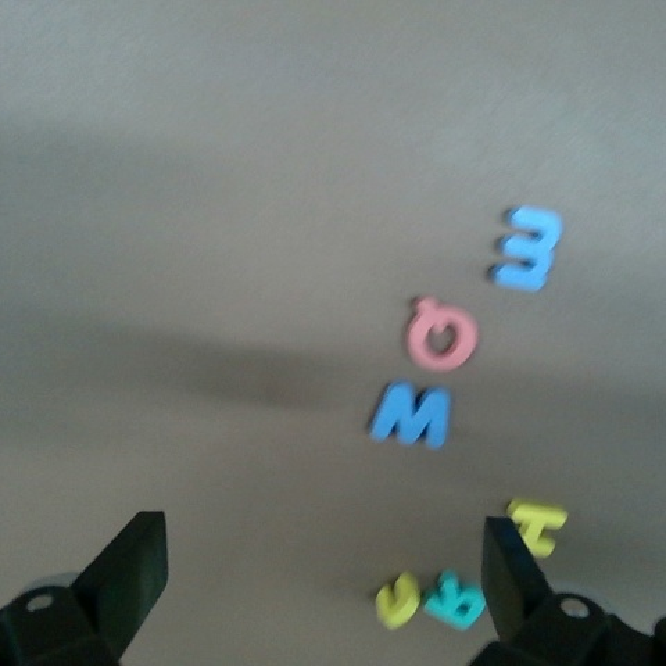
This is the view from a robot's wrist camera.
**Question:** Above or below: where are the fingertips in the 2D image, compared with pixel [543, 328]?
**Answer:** Below.

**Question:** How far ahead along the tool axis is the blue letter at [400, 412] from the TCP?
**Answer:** 0.114 m.

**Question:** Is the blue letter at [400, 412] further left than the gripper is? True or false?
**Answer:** False.

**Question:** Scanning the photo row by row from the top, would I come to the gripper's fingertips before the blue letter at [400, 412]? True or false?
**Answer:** False.

